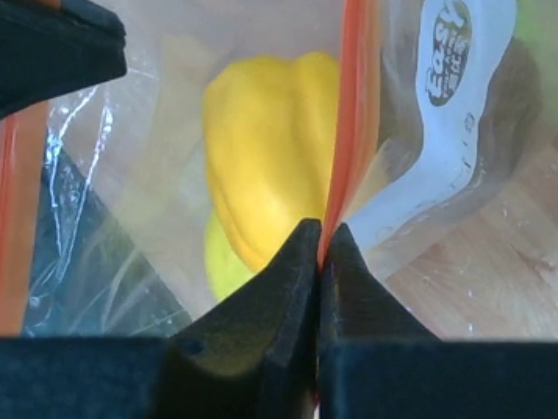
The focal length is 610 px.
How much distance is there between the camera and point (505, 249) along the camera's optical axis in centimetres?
36.3

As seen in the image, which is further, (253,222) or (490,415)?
(253,222)

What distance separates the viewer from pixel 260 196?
0.226 meters

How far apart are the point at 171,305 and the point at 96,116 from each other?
0.474ft

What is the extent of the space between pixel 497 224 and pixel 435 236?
0.129ft

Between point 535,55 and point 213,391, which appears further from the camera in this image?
point 535,55

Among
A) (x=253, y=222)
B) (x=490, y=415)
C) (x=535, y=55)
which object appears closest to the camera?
(x=490, y=415)

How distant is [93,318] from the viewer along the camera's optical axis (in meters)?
0.464

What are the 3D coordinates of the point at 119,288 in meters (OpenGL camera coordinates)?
(-0.112, -0.055, -0.455)

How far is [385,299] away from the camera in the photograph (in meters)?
0.095

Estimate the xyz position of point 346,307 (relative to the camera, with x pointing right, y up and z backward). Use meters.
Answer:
(0.010, -0.014, -0.092)

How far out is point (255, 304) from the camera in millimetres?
95

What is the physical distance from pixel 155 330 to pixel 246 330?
379mm

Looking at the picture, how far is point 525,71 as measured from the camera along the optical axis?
0.351m

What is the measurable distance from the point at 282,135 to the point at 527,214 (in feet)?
0.646

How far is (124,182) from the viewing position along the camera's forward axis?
0.445 m

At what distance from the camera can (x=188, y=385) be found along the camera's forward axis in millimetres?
40

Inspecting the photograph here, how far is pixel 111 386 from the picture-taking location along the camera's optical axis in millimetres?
34

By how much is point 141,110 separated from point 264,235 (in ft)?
0.779

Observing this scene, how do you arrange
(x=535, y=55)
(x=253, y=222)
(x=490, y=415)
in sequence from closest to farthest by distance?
(x=490, y=415) < (x=253, y=222) < (x=535, y=55)

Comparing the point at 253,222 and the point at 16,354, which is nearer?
the point at 16,354

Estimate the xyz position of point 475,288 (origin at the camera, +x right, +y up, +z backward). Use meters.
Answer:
(0.122, -0.049, -0.371)
